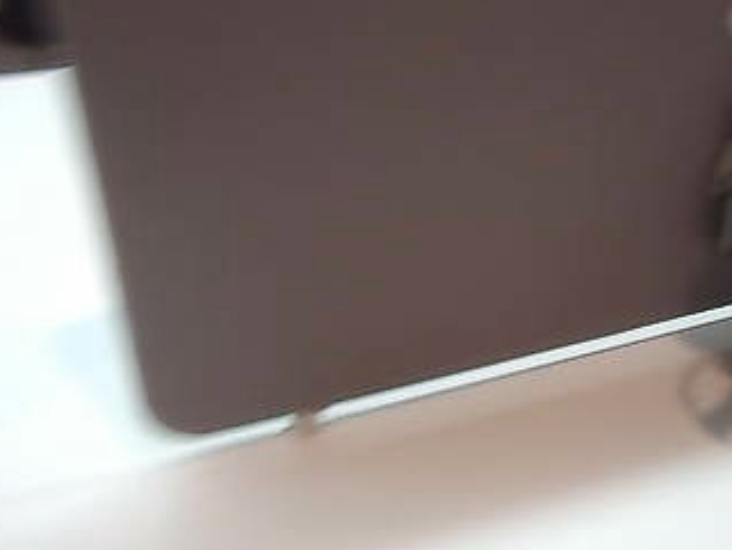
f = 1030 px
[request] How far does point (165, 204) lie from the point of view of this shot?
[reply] Around 57.5 centimetres.
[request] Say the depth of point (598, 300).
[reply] Around 72.0 centimetres.
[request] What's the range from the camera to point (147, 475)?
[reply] Around 67.5 centimetres.
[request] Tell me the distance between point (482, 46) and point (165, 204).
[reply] Around 19.6 centimetres.
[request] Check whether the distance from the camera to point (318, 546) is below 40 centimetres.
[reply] No.
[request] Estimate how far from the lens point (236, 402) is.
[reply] Around 66.5 centimetres.
